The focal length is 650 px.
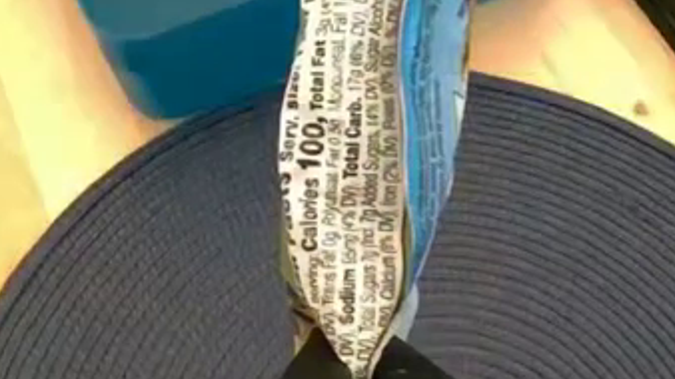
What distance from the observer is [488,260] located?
0.877ft

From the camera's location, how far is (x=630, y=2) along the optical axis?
1.140 ft

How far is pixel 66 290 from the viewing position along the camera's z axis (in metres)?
0.243

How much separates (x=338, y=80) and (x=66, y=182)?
0.204 meters

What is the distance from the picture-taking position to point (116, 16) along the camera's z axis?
11.95 inches

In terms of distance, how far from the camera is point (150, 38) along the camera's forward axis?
22.7 cm

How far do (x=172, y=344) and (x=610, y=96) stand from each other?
229 mm

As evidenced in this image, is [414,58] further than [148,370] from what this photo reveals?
No

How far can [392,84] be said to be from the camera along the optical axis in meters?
0.098

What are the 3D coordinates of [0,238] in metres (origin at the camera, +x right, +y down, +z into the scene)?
(-0.137, 0.020, 0.252)

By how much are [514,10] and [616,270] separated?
142 millimetres

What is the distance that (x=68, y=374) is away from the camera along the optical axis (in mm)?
230

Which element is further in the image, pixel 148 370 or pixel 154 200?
pixel 154 200

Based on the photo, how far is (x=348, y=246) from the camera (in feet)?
0.310

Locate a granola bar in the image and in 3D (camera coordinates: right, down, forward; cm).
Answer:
(372, 140), at (0.5, -0.7, 9.7)

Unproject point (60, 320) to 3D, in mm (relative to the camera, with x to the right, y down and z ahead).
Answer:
(-106, 50, 237)

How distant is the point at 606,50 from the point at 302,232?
11.16 inches
